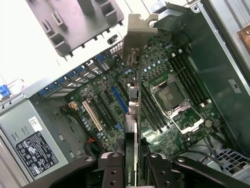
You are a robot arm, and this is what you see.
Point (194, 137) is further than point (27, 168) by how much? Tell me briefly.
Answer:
14.7 centimeters more distance.
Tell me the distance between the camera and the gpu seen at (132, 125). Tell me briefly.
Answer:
It's about 14.2 centimeters away.
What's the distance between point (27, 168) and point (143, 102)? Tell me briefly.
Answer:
About 27.7 centimeters, straight-line.
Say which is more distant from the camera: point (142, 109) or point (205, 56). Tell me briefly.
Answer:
I'd go with point (142, 109).
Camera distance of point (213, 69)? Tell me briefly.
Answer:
Approximately 32.5 centimeters.
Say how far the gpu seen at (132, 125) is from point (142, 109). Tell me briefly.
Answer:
The distance is about 26.4 centimeters.
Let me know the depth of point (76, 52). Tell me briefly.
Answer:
Maybe 42.2 centimeters.
